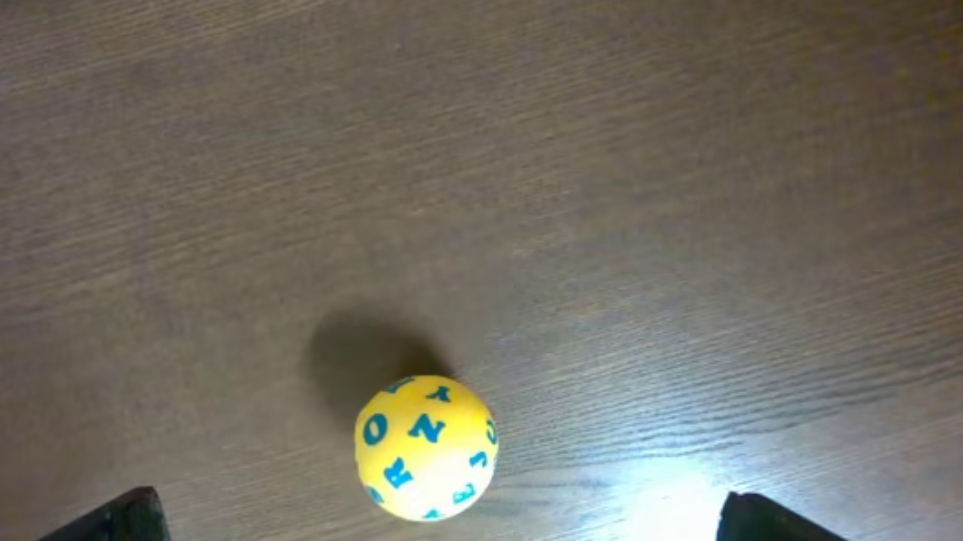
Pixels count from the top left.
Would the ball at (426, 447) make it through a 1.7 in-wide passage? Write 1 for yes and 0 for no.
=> 0
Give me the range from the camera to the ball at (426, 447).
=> 24.6 cm
